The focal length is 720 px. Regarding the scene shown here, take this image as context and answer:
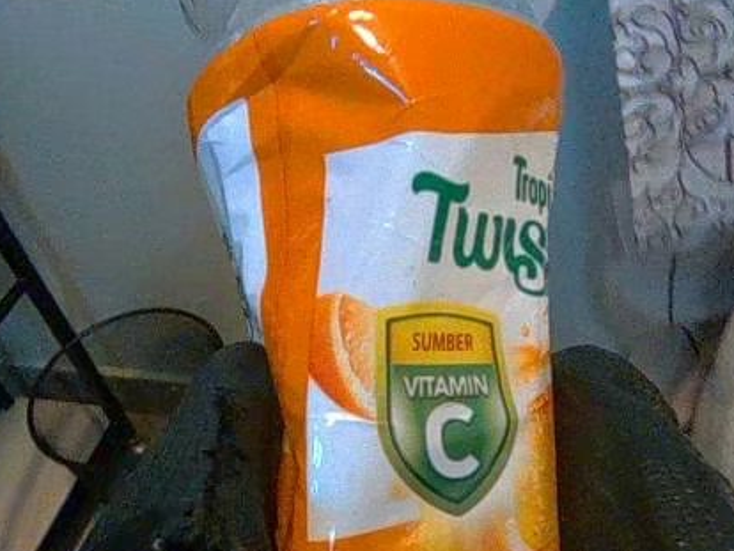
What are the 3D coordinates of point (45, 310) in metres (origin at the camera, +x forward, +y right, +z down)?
(0.846, -0.385, 0.043)

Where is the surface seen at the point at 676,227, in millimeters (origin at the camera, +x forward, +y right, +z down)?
(430, 183, -28)

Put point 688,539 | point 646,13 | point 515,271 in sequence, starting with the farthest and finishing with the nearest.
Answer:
point 646,13 → point 515,271 → point 688,539

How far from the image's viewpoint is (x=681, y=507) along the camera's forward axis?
0.211 feet

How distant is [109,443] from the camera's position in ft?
3.111

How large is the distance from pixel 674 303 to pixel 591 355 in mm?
444

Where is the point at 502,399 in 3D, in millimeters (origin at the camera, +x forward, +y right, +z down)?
(78, 15, 14)

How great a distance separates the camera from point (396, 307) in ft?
0.248

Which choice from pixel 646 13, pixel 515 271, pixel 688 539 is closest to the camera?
pixel 688 539

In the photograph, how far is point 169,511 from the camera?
2.52 inches

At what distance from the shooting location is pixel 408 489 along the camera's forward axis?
0.073 metres

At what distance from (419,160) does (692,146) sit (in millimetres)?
366

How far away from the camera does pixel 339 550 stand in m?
0.072

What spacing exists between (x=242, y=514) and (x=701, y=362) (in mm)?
525

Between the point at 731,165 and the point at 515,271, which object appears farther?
the point at 731,165

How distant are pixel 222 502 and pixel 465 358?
29 millimetres

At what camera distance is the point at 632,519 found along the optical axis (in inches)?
2.66

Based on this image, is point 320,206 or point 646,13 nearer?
point 320,206

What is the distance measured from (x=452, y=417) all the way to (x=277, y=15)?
46 millimetres

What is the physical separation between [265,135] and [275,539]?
1.72 inches

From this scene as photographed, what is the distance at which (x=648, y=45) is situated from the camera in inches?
14.94

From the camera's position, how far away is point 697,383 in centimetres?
52.5
